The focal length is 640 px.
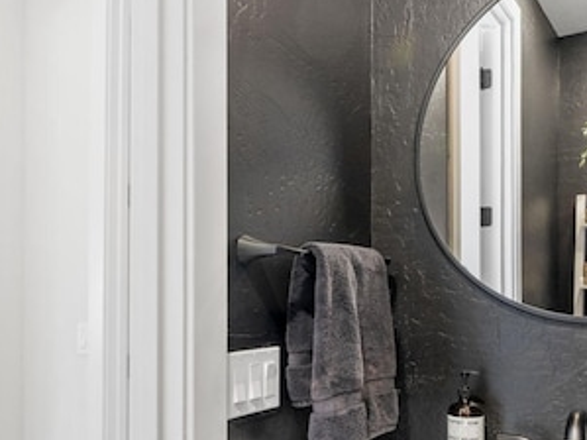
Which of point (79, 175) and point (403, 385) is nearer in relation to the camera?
point (403, 385)

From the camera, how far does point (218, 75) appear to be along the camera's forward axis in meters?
1.16

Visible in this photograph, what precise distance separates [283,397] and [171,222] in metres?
0.44

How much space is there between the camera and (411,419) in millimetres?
1512

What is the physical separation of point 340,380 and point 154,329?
1.25 ft

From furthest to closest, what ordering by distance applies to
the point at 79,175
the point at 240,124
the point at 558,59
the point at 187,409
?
the point at 79,175
the point at 558,59
the point at 240,124
the point at 187,409

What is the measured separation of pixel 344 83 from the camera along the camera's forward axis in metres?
1.57

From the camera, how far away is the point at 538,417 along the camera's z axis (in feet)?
4.52

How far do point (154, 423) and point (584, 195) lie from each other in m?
1.03

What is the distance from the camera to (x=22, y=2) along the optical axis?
2386 mm

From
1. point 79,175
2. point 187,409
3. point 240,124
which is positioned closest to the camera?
point 187,409

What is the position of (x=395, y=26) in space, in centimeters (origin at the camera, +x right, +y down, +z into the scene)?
(25, -47, 166)

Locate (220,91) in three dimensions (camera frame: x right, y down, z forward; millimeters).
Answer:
(-129, -222, 1161)

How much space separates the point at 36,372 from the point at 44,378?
5 centimetres

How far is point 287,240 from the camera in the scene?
1.31m

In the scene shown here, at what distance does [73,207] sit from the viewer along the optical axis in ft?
7.21

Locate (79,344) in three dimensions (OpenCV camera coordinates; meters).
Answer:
(-0.73, 0.43, 2.14)

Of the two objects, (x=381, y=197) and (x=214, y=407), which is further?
(x=381, y=197)

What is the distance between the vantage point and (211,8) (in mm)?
1161

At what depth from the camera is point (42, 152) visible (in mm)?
2300

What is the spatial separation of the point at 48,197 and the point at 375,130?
1.25 m

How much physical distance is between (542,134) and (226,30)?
0.75 metres
